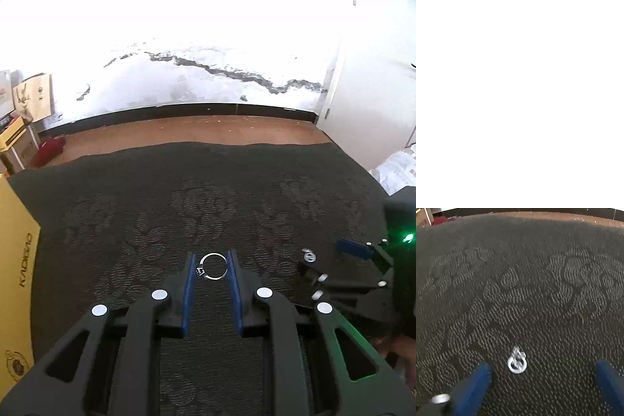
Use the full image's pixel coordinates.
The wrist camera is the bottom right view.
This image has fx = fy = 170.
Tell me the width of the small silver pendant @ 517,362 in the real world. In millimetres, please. 15 mm
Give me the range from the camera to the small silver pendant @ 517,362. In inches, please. 4.9 in
